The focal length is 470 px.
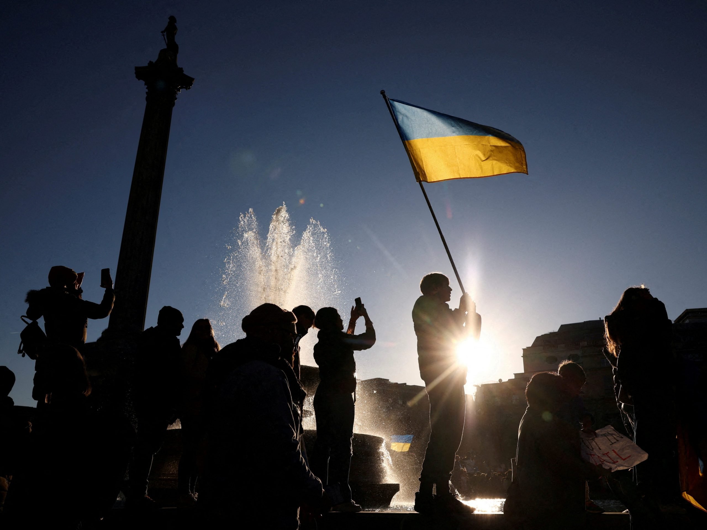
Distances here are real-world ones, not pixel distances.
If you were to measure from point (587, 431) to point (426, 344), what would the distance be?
136 centimetres

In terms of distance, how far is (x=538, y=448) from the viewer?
10.4 ft

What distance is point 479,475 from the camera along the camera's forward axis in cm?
1620

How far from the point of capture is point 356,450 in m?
6.86

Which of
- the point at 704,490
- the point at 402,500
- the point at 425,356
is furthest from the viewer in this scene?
the point at 402,500

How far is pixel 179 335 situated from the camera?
4.60 m

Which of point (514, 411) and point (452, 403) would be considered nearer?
point (452, 403)

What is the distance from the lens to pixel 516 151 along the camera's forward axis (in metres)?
6.68

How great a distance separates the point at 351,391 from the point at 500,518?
5.25ft

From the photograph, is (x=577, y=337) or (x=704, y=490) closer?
(x=704, y=490)

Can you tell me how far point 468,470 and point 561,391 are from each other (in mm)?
29810

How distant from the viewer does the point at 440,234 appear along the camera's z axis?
5.44 meters

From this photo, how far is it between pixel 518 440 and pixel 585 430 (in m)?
0.47

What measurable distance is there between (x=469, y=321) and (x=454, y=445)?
1105 millimetres

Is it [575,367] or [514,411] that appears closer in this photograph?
[575,367]

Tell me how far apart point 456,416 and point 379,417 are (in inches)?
2152

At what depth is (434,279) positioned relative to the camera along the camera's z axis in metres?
4.20

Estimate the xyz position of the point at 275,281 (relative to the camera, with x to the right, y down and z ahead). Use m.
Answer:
(-2.99, 0.62, 17.91)

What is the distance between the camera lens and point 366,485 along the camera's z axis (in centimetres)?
645

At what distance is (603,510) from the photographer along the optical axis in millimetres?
3555

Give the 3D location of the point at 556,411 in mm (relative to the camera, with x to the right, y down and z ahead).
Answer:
(1429, 1034, 3299)

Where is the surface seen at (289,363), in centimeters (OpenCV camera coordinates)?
(-35, 54, 256)

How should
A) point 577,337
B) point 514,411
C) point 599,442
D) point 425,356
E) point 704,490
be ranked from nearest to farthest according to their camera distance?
point 704,490 → point 599,442 → point 425,356 → point 514,411 → point 577,337
